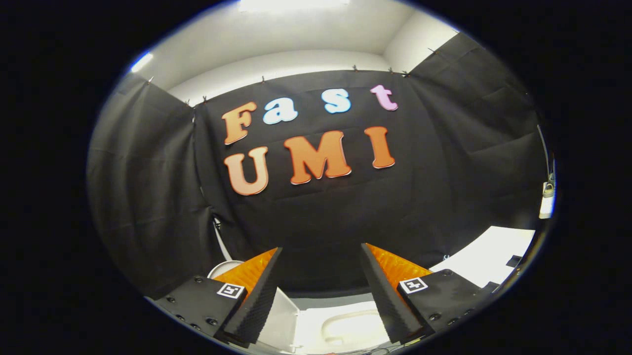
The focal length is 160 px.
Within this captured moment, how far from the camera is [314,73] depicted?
1059 mm

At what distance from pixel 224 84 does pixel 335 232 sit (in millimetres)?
1775

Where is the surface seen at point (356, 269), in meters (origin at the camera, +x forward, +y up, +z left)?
(1.054, -0.749, -0.274)

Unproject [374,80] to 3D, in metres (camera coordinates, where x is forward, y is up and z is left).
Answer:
(1.072, 1.039, -0.467)

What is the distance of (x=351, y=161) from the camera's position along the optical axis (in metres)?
1.008

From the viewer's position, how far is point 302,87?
1.040 meters

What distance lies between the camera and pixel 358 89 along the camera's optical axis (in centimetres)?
104.8

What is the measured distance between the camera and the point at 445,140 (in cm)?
101.2

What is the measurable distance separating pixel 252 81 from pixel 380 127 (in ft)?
3.911

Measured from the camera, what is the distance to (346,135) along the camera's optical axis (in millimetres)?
1008

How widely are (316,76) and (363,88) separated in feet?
1.328

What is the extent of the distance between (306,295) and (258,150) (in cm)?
144.8

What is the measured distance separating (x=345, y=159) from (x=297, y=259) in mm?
877

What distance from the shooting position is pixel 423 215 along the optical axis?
3.306 feet

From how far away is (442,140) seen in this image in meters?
1.034

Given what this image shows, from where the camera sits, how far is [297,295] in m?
1.125

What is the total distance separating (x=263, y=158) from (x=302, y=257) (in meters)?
0.844

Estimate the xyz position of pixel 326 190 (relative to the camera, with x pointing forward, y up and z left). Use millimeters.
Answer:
(1005, -47, -39)
